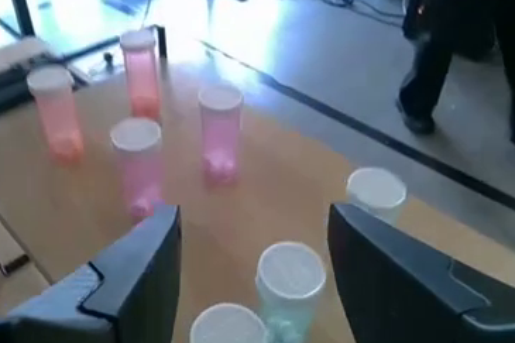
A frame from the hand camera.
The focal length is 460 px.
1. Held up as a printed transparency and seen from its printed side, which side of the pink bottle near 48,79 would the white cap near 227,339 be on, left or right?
Right.
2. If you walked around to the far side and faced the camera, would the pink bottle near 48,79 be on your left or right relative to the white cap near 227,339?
Right.
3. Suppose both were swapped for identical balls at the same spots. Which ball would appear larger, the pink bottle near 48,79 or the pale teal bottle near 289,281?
The pale teal bottle.
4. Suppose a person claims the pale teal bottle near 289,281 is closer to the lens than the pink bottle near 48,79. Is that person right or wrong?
Right.
